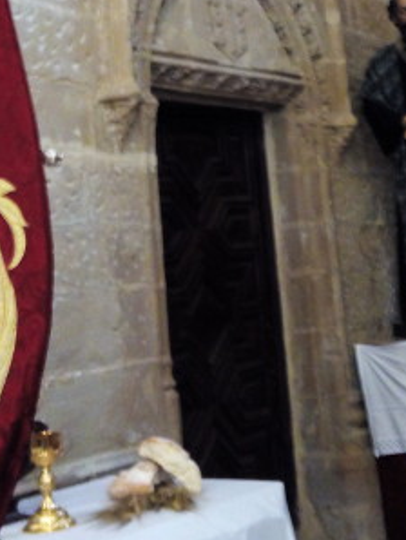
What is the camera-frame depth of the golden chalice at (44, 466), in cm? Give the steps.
Opposite edges: (56, 431), (49, 533)
Actual size across the line of sight ≈ 23.1 cm
Size in pixels = √((56 − 49)² + (533 − 431)²) = 102 px
Focal length ≈ 1010 px
Depth = focal length × actual size / size in pixels = 1010 × 23.1 / 102 = 228.7 cm
